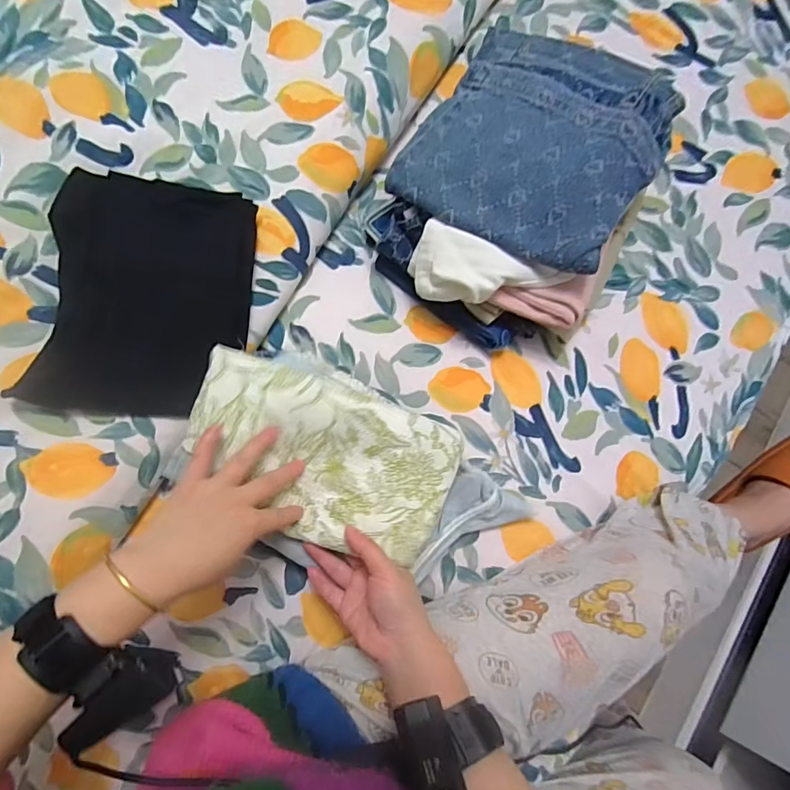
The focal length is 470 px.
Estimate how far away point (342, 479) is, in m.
0.407
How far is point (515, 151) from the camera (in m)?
0.455
